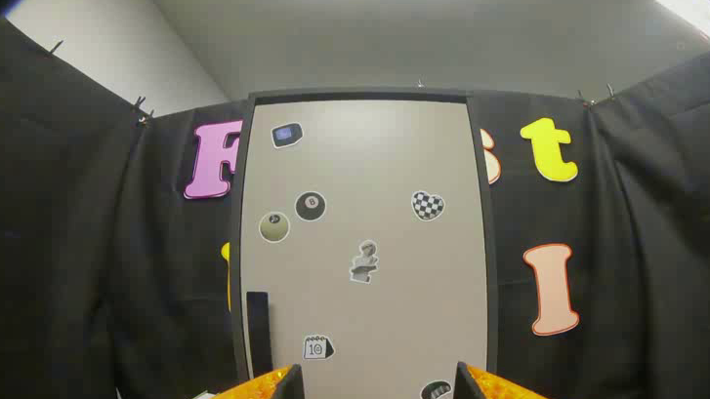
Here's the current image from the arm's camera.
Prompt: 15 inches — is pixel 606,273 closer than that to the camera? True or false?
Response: false

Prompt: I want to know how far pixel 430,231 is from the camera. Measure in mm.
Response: about 450 millimetres

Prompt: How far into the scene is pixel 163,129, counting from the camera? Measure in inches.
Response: about 43.7 inches

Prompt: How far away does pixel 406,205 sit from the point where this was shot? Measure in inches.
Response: about 18.2 inches

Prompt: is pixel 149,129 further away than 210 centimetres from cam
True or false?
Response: false

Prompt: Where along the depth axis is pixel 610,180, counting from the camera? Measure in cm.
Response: about 80.5 centimetres

